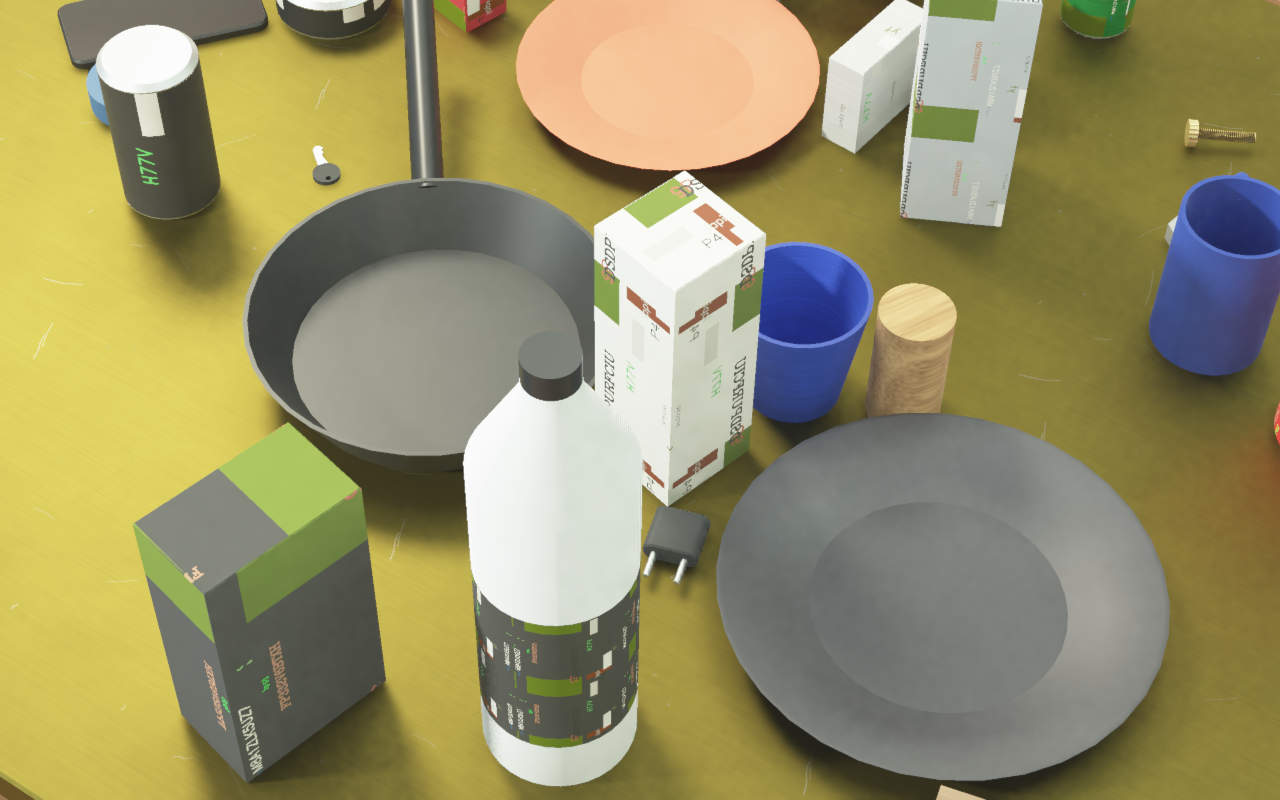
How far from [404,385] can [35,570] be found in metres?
0.256

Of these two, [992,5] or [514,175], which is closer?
[992,5]

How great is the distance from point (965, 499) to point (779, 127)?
0.338 m

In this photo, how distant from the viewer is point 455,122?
5.294 ft

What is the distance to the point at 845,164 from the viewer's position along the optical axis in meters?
1.591

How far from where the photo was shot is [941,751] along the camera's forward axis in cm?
126.1

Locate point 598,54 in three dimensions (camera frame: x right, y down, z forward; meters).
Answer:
(-0.030, -0.253, 1.657)

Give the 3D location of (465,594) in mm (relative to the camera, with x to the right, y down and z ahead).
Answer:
(-104, 115, 1345)

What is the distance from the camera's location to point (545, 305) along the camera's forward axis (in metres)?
1.493

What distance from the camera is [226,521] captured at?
115.3 centimetres

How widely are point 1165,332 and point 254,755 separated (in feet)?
2.098

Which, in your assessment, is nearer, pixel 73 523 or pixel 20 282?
pixel 73 523

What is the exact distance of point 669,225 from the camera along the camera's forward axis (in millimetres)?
1277

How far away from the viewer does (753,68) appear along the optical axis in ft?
5.409

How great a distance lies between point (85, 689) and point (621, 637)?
333 millimetres

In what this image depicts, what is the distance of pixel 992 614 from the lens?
1.336 metres

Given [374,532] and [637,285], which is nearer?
[637,285]
